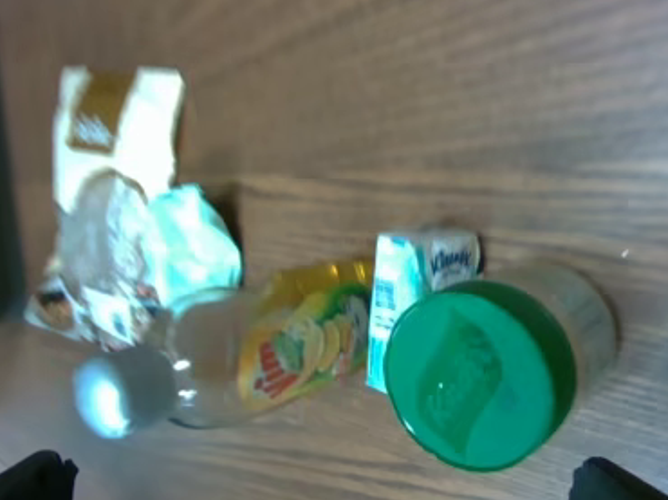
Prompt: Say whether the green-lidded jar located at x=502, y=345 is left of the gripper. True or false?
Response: False.

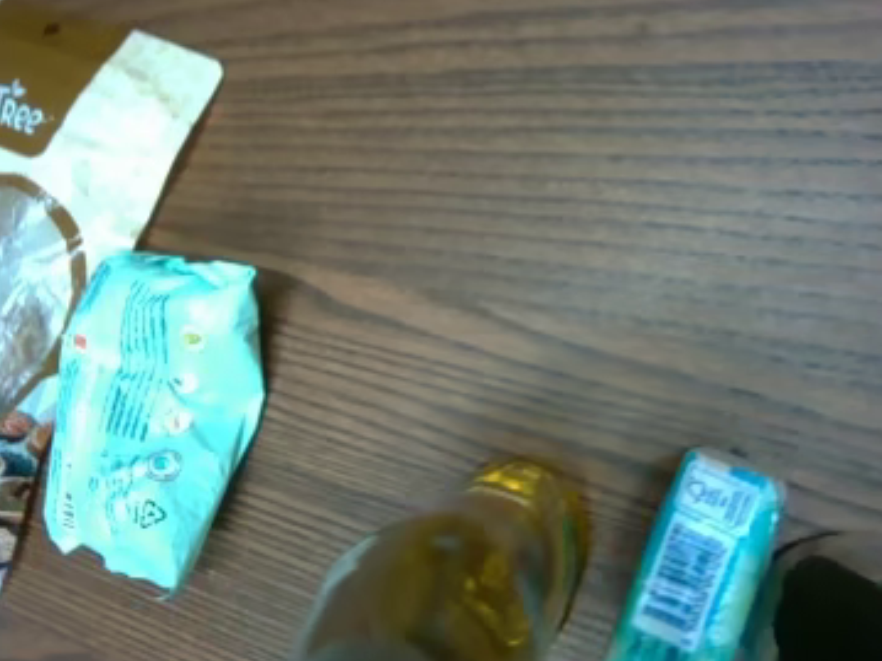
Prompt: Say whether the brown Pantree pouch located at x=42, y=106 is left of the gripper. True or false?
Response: True.

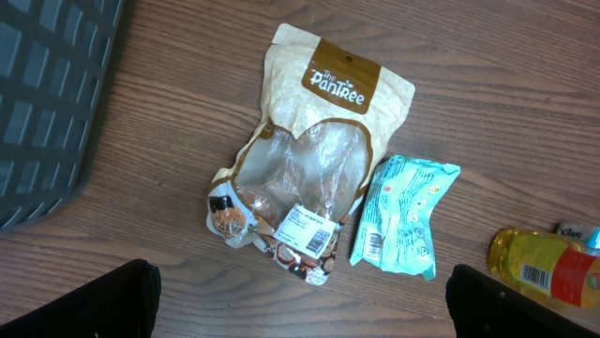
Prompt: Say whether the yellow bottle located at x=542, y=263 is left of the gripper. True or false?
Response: False.

